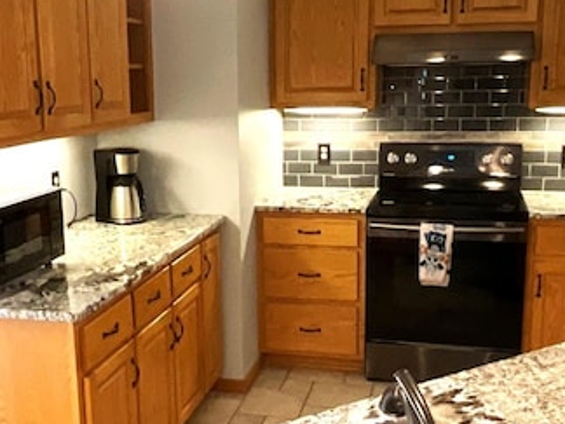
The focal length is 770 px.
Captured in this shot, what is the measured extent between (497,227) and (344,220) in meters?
0.76

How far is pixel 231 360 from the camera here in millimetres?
3904

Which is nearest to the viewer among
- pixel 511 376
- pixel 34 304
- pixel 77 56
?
pixel 511 376

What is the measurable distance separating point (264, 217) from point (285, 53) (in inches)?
35.2

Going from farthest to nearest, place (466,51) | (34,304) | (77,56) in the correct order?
(466,51) → (77,56) → (34,304)

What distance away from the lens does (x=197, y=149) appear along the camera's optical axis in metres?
3.73

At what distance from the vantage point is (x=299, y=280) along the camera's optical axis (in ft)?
13.4

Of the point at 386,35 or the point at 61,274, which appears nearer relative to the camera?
the point at 61,274

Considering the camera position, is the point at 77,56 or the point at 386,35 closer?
the point at 77,56

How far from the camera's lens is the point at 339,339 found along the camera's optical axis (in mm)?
4115

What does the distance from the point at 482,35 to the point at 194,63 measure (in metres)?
1.47

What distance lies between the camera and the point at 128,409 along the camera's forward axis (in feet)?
8.93

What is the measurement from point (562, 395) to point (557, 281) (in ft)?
7.49

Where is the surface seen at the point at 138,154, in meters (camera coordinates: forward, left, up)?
(3.77, 0.71, 0.28)

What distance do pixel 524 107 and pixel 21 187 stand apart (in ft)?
8.97

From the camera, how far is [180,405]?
3.28 metres

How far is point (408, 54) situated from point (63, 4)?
1.83m

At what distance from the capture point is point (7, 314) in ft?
7.54

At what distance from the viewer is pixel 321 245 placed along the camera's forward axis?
4.03 metres

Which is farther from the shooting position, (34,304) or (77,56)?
(77,56)

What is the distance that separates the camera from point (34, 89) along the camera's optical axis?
8.65ft

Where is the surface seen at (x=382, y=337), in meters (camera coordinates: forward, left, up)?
(4.02, -0.52, -0.66)

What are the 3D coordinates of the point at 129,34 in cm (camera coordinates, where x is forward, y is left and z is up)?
(365, 73, 85)
